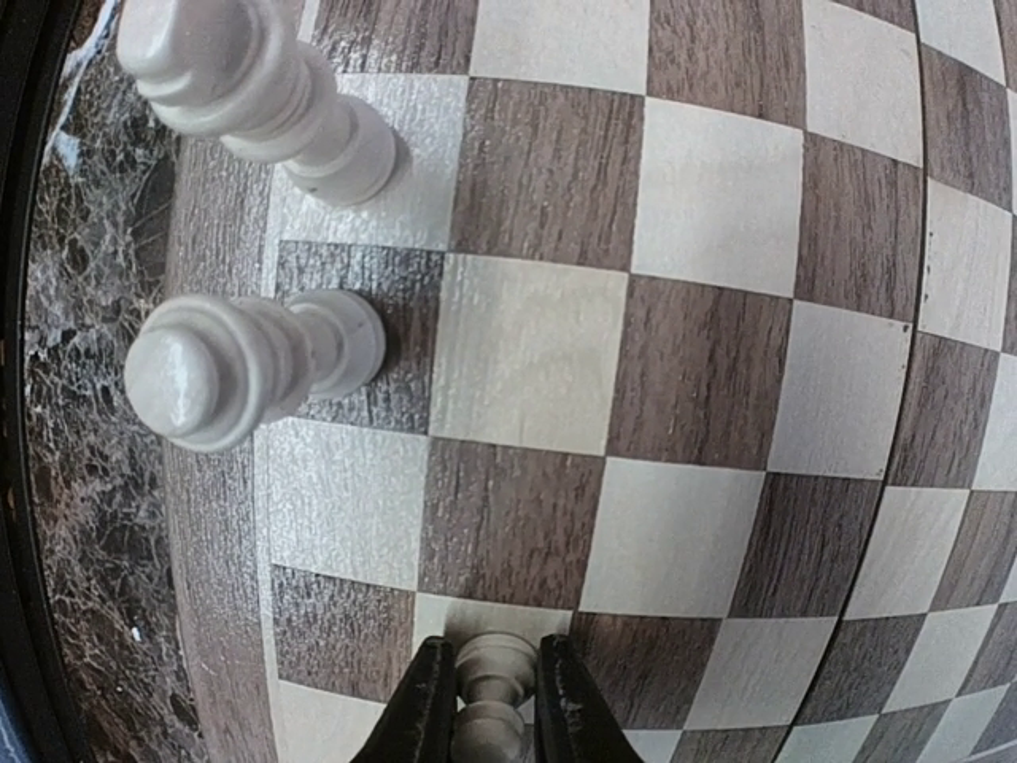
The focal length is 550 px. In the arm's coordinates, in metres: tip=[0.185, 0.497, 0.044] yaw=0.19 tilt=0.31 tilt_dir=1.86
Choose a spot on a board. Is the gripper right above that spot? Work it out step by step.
Board: at (699, 318)
Spot straight below the gripper: (496, 650)
Gap right in the picture ≈ 0.033 m
Gap up in the picture ≈ 0.063 m
Picture right, in the arm's axes = (cos(yaw), sin(yaw)) = (cos(0.19), sin(0.19)) = (0.982, 0.189)
Picture up, in the arm's axes = (-sin(yaw), cos(yaw)) = (-0.189, 0.982)
Move = gap right · picture right + gap up · picture up = 0.033 · (0.982, 0.189) + 0.063 · (-0.189, 0.982) = (0.020, 0.068) m
Target = tip + move = (0.185, 0.497) + (0.020, 0.068) = (0.205, 0.565) m
Length of the move = √(0.020² + 0.068²) = 0.071 m
Lined up (within 0.02 m)? 0.071 ≥ 0.02, so no
